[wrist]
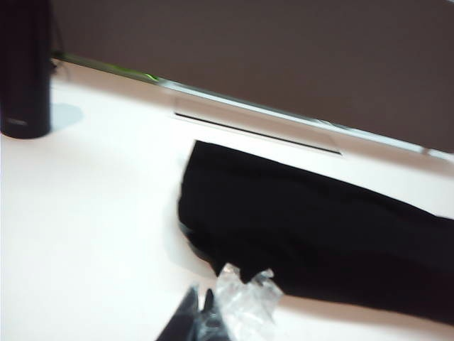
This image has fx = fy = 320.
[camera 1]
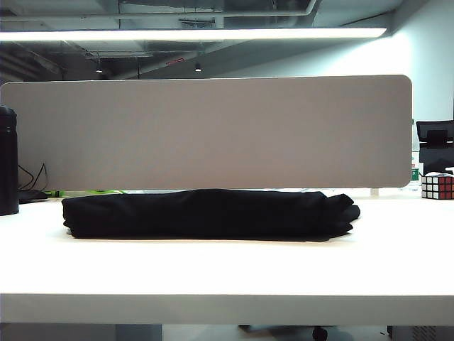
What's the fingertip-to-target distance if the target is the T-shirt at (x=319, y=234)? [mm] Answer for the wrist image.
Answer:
355
